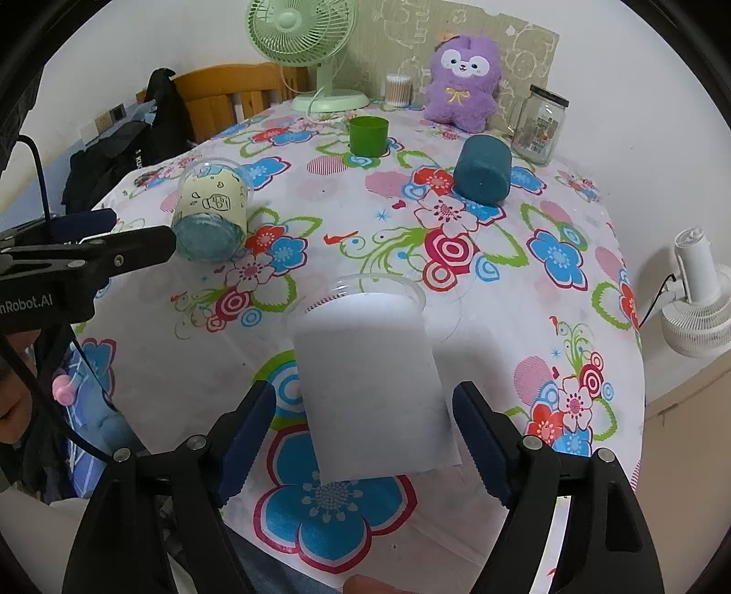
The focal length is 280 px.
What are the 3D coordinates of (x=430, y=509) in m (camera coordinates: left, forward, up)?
(-0.037, 0.124, -0.109)

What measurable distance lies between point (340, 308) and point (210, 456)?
0.256 feet

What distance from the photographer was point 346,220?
0.824ft

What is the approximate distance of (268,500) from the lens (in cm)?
12.4

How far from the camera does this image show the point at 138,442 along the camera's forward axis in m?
0.13

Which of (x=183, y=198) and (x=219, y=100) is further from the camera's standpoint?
(x=219, y=100)

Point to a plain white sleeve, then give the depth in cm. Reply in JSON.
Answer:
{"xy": [370, 389], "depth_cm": 10.7}

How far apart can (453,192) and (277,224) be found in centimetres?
19.6

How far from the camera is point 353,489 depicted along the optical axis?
0.13 m

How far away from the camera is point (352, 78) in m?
0.51

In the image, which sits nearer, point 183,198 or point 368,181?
point 183,198

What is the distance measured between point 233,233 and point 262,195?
103 mm

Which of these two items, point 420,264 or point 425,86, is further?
point 425,86

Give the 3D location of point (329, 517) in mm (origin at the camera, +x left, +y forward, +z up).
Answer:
(18, 121, -110)

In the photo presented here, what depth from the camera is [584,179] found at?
38.4 cm

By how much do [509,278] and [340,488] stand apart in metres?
0.21

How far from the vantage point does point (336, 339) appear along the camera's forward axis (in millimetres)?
116

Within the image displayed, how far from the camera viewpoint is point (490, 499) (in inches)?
4.92
